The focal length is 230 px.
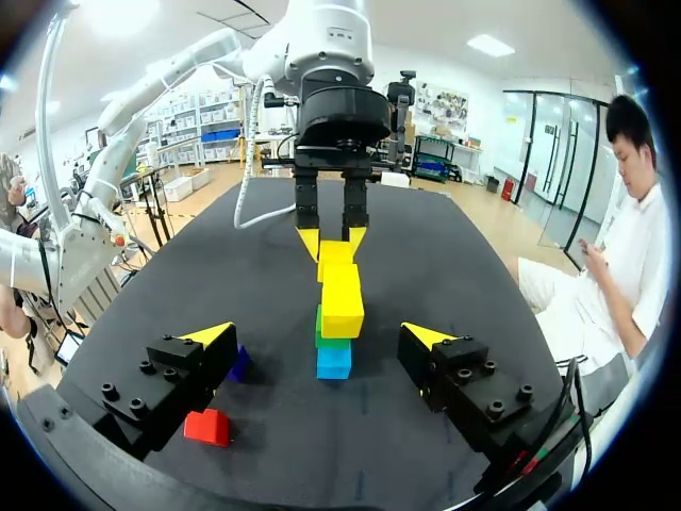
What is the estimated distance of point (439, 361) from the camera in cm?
6.3

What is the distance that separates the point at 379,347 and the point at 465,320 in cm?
13.0

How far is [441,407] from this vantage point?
57 mm

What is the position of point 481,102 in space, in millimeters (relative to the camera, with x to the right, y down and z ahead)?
(3149, -2945, 3022)

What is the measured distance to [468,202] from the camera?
282.6cm

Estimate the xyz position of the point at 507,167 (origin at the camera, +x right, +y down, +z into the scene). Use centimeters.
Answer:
(373.5, -165.7, 331.1)

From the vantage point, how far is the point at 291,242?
15.29 inches

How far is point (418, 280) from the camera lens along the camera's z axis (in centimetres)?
31.6

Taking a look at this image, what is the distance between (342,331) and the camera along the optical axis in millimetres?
164

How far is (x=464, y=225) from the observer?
482 mm

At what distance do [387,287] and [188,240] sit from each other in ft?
1.22

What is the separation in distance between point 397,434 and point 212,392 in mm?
167

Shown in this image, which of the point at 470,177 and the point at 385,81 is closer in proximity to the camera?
the point at 385,81

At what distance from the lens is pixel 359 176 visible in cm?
22.1

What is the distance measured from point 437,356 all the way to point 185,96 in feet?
18.53

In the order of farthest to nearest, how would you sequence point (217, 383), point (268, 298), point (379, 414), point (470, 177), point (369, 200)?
point (470, 177)
point (369, 200)
point (268, 298)
point (379, 414)
point (217, 383)

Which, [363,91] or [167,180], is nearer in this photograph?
[363,91]

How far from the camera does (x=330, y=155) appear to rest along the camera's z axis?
0.21m

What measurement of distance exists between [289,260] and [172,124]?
381.4cm

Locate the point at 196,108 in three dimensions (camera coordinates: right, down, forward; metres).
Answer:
(-2.761, -2.975, 3.514)

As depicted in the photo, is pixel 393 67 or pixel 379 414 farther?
pixel 393 67

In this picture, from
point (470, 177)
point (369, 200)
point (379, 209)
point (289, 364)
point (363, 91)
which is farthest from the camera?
point (470, 177)

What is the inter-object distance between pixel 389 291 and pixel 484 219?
2895 millimetres
